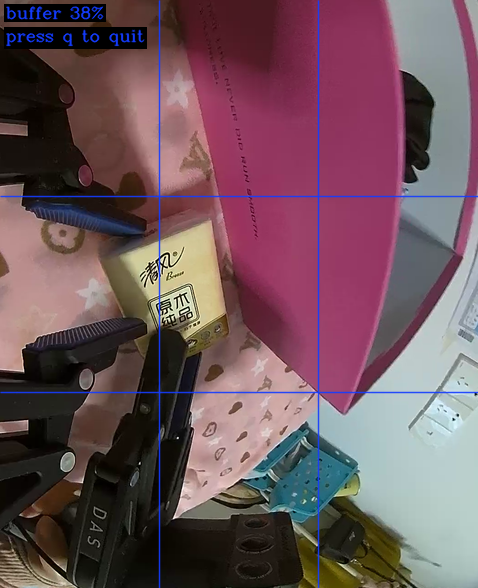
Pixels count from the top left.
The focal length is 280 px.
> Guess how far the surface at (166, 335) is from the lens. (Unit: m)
The camera sees the surface at (166, 335) at a depth of 0.129 m.
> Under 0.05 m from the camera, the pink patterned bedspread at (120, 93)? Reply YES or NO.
NO
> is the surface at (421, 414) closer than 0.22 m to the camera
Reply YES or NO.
NO
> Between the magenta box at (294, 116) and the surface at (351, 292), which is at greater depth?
Of the magenta box at (294, 116) and the surface at (351, 292), the more remote from the camera is the surface at (351, 292).
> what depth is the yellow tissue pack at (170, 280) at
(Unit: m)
Seen from the camera, the yellow tissue pack at (170, 280) lies at a depth of 0.123 m.
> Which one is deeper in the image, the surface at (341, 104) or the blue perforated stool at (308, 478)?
As for the blue perforated stool at (308, 478) and the surface at (341, 104), the farther away is the blue perforated stool at (308, 478).
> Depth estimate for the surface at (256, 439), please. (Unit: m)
The surface at (256, 439) is at a depth of 0.362 m.
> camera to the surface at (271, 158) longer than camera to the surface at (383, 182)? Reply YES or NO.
YES
